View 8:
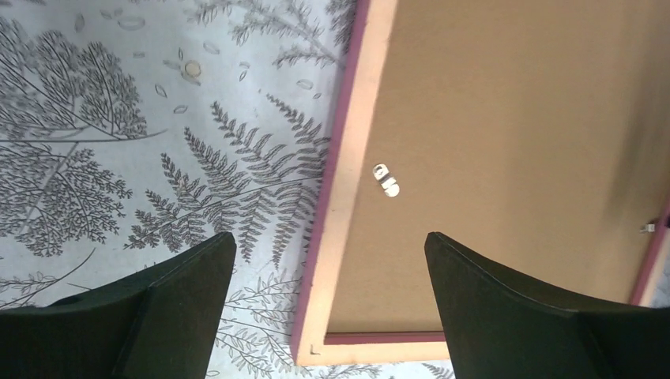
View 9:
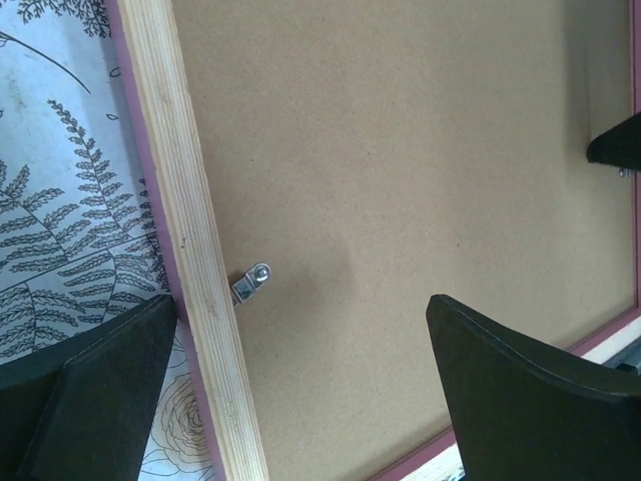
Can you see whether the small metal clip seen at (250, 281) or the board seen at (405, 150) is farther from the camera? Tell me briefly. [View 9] Looks like the board.
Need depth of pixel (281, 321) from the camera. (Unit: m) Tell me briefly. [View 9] It's roughly 0.17 m from the lens.
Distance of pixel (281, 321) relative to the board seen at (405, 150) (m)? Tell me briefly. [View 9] approx 0.09 m
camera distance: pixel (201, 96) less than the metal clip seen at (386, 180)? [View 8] Yes
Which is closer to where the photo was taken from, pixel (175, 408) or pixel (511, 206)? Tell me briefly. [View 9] pixel (175, 408)
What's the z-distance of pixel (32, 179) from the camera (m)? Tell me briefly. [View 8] It's 0.16 m away.
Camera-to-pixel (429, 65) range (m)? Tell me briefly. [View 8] Roughly 0.20 m from the viewpoint.
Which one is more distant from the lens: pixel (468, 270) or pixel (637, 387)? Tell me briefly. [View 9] Pixel (468, 270).
